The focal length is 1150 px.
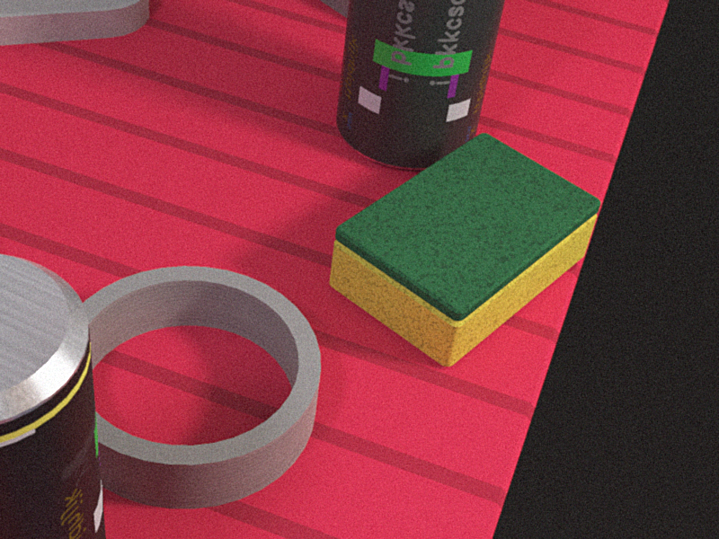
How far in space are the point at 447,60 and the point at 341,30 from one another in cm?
13.8

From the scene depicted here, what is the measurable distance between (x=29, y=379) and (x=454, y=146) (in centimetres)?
30.8

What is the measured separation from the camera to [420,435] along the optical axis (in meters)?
0.413

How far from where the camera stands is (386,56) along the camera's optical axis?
0.482 meters

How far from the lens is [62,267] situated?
0.455m

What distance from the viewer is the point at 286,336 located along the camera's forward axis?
416 mm

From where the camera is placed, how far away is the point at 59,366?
0.247 m

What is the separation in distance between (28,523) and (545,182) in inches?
10.92

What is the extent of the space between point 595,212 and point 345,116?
123 millimetres

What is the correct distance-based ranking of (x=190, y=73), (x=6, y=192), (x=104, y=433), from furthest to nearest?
(x=190, y=73), (x=6, y=192), (x=104, y=433)

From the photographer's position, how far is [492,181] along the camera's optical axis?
473 mm

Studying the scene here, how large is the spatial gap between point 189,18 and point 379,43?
15.6cm

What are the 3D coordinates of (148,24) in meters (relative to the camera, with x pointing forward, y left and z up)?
(0.589, 0.108, 0.125)

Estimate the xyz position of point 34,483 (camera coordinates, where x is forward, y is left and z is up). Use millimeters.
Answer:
(257, 72, -48)

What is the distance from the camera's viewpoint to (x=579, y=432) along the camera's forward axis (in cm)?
156.0

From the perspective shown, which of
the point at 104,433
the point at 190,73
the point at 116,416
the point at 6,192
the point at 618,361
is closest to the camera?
the point at 104,433

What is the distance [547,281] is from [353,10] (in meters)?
0.140

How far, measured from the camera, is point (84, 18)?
56.5 centimetres

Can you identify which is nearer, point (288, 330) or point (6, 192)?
point (288, 330)

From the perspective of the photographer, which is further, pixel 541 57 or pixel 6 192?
pixel 541 57

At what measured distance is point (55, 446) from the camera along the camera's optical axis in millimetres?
255

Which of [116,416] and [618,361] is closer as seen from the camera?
[116,416]

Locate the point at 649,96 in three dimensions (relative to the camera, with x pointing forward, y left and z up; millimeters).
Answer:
(2180, -549, 327)
